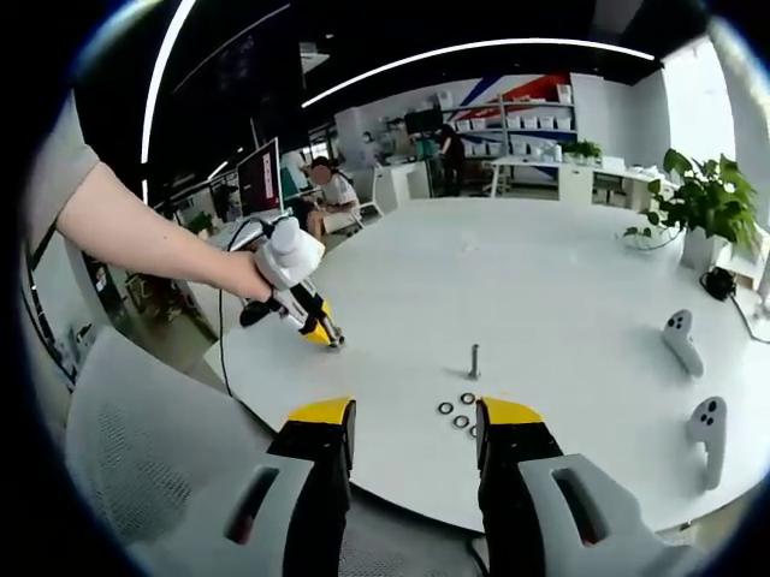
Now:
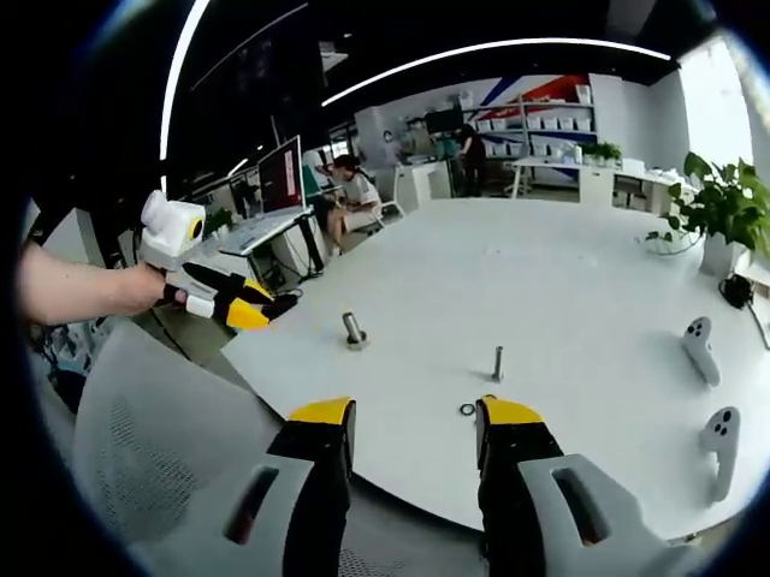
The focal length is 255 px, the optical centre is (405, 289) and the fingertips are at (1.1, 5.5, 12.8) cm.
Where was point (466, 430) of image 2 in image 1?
[446, 429]
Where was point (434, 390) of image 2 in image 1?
[413, 389]
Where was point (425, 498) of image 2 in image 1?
[416, 499]
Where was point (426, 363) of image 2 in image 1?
[404, 363]
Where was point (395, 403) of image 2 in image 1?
[375, 404]
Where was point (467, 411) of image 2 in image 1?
[445, 410]
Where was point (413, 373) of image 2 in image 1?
[391, 373]
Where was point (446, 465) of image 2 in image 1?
[431, 465]
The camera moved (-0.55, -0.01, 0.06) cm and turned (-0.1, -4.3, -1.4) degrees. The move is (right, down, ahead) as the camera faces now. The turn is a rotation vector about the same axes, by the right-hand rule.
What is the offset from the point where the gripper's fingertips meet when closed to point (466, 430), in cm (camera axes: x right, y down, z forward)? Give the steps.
Same point in image 1: (446, 429)
Lens distortion: too large to triangulate
Depth ≈ 25.4 cm
Right of the camera ≈ 7.0 cm
Down from the camera ≈ 16.2 cm
From the fingertips = (right, down, depth) - fingertips = (7.0, 16.2, 25.4) - (1.1, 5.5, 12.8) = (5.9, 10.7, 12.6) cm
Is that point where the fingertips would close? no
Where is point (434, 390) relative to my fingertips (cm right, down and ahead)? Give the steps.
Same point in image 1: (413, 389)
Lens distortion: small
Without the rotation = (413, 389) rotated by (0.1, 4.3, 1.4) degrees = (430, 389)
Disparity in x = 430 - 434 = -4 px, too small to triangulate
Depth ≈ 31.6 cm
Right of the camera ≈ 3.9 cm
Down from the camera ≈ 13.3 cm
From the fingertips = (right, down, depth) - fingertips = (3.9, 13.3, 31.6) - (1.1, 5.5, 12.8) = (2.8, 7.8, 18.8) cm
Is that point where the fingertips would close? no
